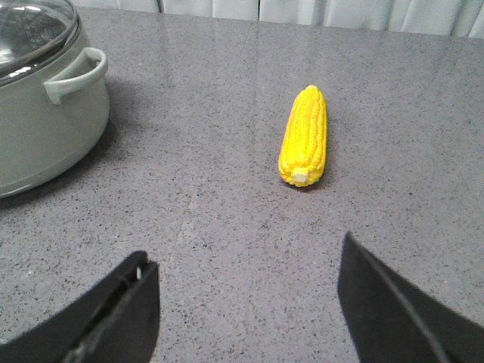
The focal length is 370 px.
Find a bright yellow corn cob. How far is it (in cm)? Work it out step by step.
Pixel: (303, 150)
Edge pixels: (286, 131), (326, 140)
Size in pixels = sqrt((326 - 286)^2 + (140 - 131)^2) = 41 px
Physical size: about 4.6 cm
Depth = focal length * physical size / size in pixels = 370 * 4.6 / 41 = 41.5 cm
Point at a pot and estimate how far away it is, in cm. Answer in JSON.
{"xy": [54, 98], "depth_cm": 35.4}
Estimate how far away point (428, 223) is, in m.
0.385
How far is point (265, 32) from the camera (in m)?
0.695
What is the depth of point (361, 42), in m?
0.669
